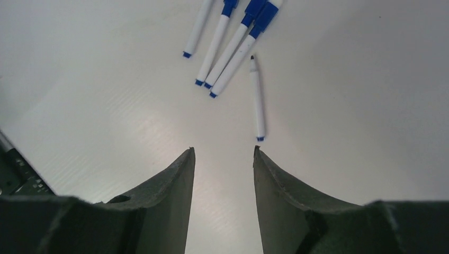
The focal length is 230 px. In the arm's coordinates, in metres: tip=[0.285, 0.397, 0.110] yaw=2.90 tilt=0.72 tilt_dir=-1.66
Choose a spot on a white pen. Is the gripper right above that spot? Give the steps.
White pen: at (254, 74)
Where the gripper would land: (237, 126)
Error right in the picture: about 0.017 m
Error up in the picture: about 0.055 m
Picture right, in the arm's axes = (cos(yaw), sin(yaw)) = (cos(2.90), sin(2.90)) = (-0.971, 0.239)
Picture up, in the arm's axes = (-sin(yaw), cos(yaw)) = (-0.239, -0.971)
Move = error right * picture right + error up * picture up = 0.017 * (-0.971, 0.239) + 0.055 * (-0.239, -0.971) = (-0.030, -0.049) m
Target = tip + move = (0.285, 0.397) + (-0.030, -0.049) = (0.255, 0.348) m
Length of the move = sqrt((-0.030)^2 + (-0.049)^2) = 0.057 m
Lined up (within 0.02 m)? 0.057 >= 0.02, so no
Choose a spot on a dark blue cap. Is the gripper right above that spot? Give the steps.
Dark blue cap: at (264, 18)
Where the gripper would land: (237, 126)
Error right in the picture: about 0.026 m
Error up in the picture: about 0.105 m
Picture right, in the arm's axes = (cos(yaw), sin(yaw)) = (cos(2.90), sin(2.90)) = (-0.971, 0.239)
Picture up, in the arm's axes = (-sin(yaw), cos(yaw)) = (-0.239, -0.971)
Move = error right * picture right + error up * picture up = 0.026 * (-0.971, 0.239) + 0.105 * (-0.239, -0.971) = (-0.050, -0.096) m
Target = tip + move = (0.285, 0.397) + (-0.050, -0.096) = (0.235, 0.301) m
Length of the move = sqrt((-0.050)^2 + (-0.096)^2) = 0.108 m
Lined up (within 0.02 m)? 0.108 >= 0.02, so no
